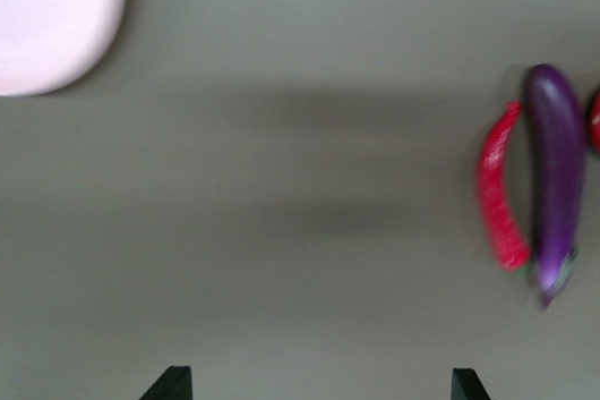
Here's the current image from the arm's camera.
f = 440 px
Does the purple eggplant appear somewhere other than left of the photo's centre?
yes

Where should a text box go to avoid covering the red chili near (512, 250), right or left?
left

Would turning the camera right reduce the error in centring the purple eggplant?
yes

